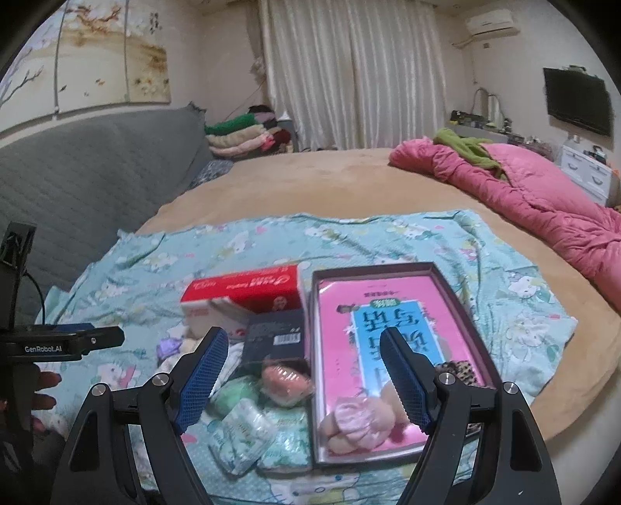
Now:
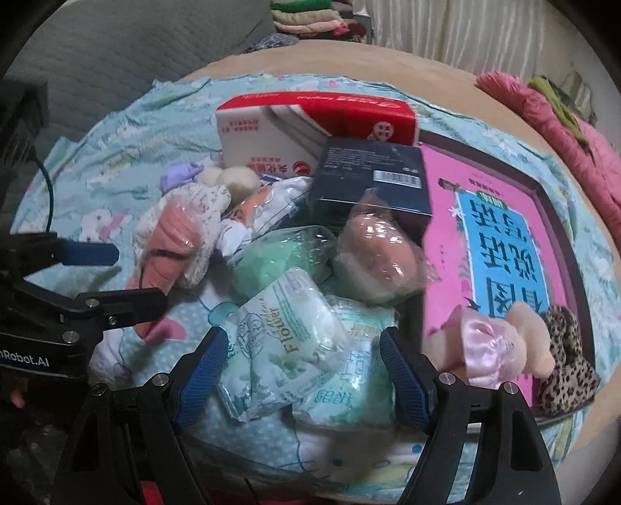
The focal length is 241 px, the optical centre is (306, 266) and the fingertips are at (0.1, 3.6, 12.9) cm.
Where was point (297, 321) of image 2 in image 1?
[246, 422]
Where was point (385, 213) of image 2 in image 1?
[280, 364]
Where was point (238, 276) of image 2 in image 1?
[217, 405]
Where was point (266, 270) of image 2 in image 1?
[230, 400]
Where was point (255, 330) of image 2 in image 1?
[230, 429]
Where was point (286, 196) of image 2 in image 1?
[234, 356]
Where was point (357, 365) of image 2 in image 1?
[282, 438]
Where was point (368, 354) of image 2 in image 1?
[287, 432]
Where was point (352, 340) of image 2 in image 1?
[277, 426]
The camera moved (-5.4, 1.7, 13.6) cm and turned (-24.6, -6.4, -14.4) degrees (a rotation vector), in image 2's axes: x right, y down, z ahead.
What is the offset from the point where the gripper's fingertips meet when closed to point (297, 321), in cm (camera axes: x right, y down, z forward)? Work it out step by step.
Same point in image 1: (246, 422)
Lens distortion: too large to triangulate
Estimated depth ≈ 10.6 cm
Right of the camera = (x - centre x) * depth / focal length = (297 - 306) * 10.6 / 241 = -0.4 cm
Down from the camera = (y - centre y) * depth / focal length = (321 - 266) * 10.6 / 241 = 2.4 cm
From the fingertips = (right, down, depth) - fingertips = (-0.4, 2.4, 10.6) - (0.1, 3.6, 12.9) = (-0.5, -1.2, -2.3) cm
Between the fingers? maybe
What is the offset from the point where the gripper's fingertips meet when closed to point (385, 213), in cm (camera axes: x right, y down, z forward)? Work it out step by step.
Same point in image 1: (280, 364)
Lens distortion: too large to triangulate
Estimated depth ≈ 12.3 cm
Right of the camera ≈ 4.3 cm
Down from the camera ≈ -2.8 cm
From the fingertips = (right, down, depth) - fingertips = (4.3, -2.8, 12.3) - (0.1, 3.6, 12.9) = (4.2, -6.4, -0.6) cm
Between the fingers? no
